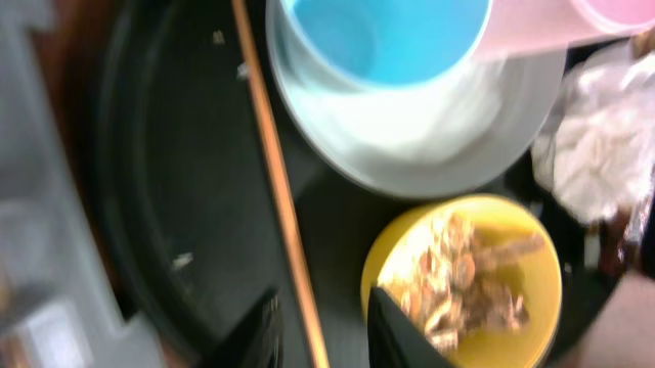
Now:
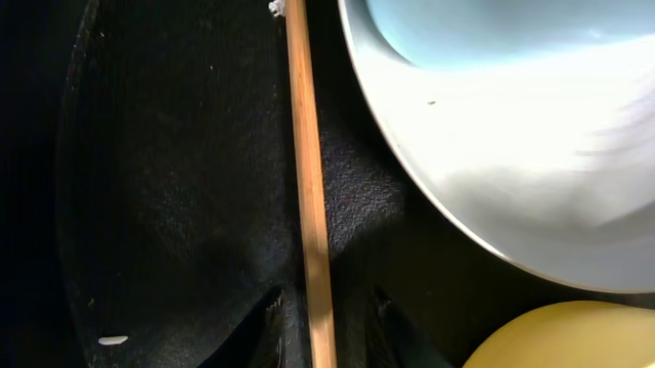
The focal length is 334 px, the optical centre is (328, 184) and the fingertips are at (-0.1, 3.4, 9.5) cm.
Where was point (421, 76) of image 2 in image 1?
[319, 97]
